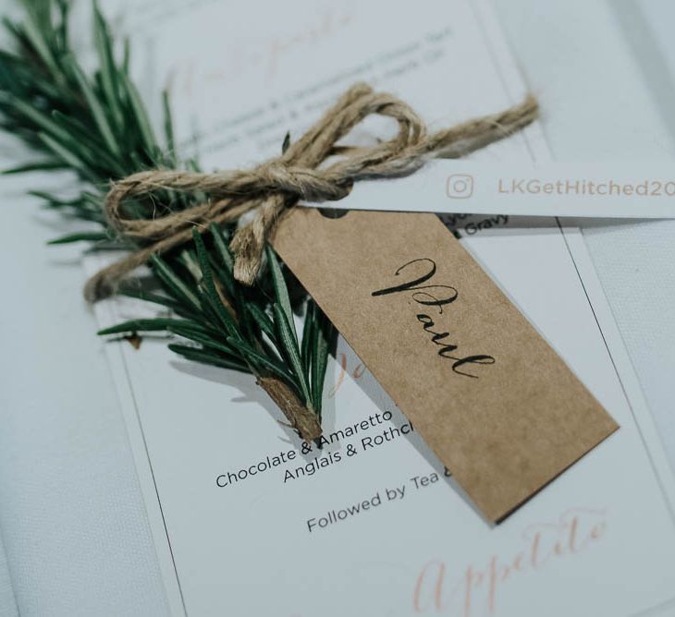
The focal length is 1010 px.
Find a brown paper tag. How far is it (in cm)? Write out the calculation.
Location: (446, 349)
Opposite edges: (307, 208), (562, 468)
Apparent span = sqrt((562 - 307)^2 + (468 - 208)^2) = 364 px
True span: about 7.1 cm
Distance from the camera = focal length * true span / apparent span = 1010 * 7.1 / 364 = 19.7 cm
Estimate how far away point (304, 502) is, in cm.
20.1
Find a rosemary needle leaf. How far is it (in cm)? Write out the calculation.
Location: (319, 357)
Opposite edges: (312, 300), (319, 418)
Apparent span = sqrt((319 - 312)^2 + (418 - 300)^2) = 118 px
True span: about 2.4 cm
Distance from the camera = focal length * true span / apparent span = 1010 * 2.4 / 118 = 20.5 cm
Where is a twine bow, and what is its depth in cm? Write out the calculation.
Location: (291, 180)
Opposite edges: (84, 291), (532, 99)
Apparent span = sqrt((532 - 84)^2 + (291 - 99)^2) = 487 px
True span: about 10.0 cm
Distance from the camera = focal length * true span / apparent span = 1010 * 10.0 / 487 = 20.7 cm
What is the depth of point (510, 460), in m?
0.191
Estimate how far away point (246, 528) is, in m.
0.201
